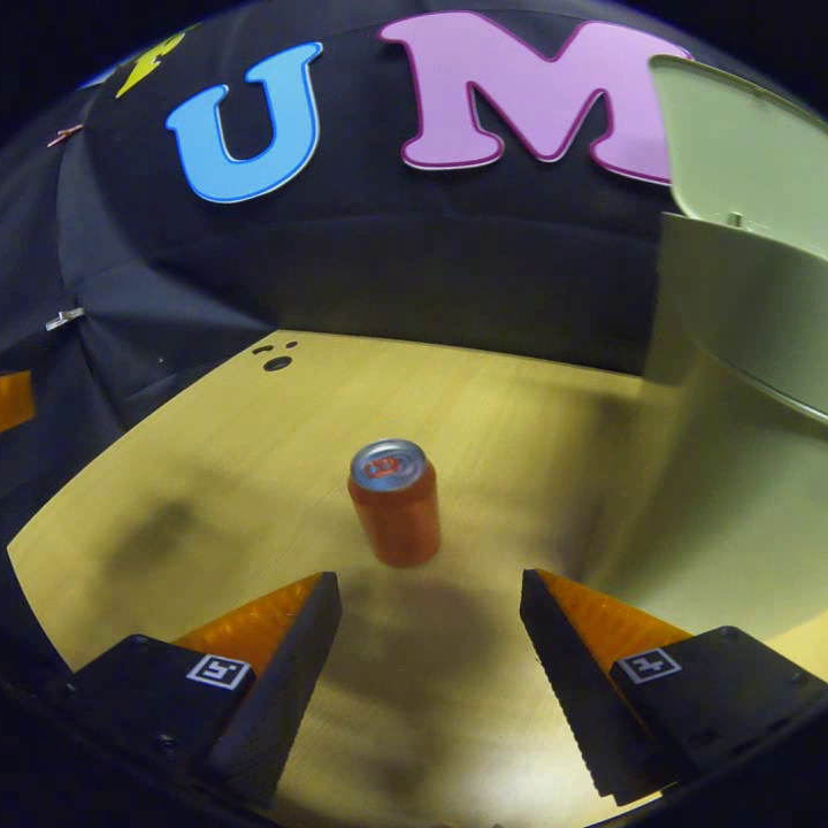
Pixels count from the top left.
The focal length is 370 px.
true width of the pop can:
5.4 centimeters
range to the desktop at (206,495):
37.7 centimeters
